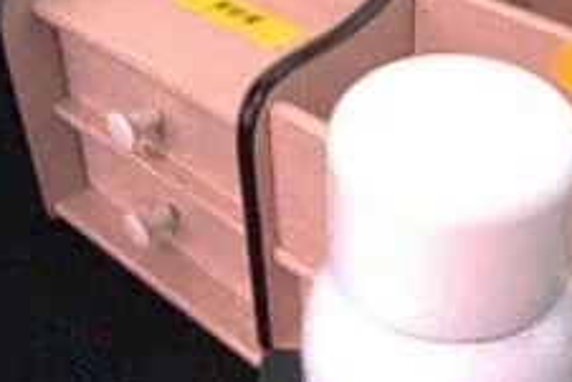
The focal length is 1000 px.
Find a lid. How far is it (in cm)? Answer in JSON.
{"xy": [454, 150], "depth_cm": 12.1}
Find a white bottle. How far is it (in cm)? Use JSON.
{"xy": [441, 314], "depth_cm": 12.4}
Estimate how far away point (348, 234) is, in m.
0.126
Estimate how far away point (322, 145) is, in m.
0.241
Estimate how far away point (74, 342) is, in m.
0.302
